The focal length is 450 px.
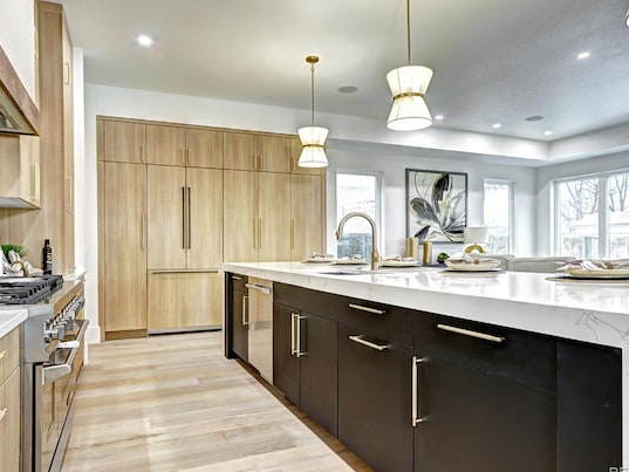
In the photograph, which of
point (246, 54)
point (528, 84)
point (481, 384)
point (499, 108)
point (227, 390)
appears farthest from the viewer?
point (499, 108)

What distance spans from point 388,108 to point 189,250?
311 cm

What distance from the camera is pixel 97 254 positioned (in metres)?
4.77

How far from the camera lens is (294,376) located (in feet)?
8.52

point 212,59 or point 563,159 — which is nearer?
point 212,59

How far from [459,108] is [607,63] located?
1.77m

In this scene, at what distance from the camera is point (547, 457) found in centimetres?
110

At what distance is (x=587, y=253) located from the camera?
7859mm

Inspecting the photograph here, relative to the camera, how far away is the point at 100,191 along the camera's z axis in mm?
4796

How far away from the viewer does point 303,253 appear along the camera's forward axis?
232 inches

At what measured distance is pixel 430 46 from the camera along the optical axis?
4057 mm

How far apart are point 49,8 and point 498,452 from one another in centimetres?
389

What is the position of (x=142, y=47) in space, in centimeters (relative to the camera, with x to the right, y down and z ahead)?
(-154, -168, 401)

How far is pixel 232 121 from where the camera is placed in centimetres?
549

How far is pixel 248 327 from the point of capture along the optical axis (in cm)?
343

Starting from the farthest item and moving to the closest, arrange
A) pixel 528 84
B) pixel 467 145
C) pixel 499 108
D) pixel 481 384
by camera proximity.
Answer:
pixel 467 145 > pixel 499 108 > pixel 528 84 > pixel 481 384

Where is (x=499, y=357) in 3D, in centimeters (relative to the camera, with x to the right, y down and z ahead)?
(50, 33, 123)

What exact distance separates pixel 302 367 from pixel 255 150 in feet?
11.9

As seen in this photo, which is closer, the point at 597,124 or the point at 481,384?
the point at 481,384

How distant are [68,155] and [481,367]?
3.35 m

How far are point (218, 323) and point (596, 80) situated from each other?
16.3ft

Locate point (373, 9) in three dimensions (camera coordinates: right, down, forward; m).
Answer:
(0.44, -1.71, 3.42)

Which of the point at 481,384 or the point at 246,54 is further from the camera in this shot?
the point at 246,54
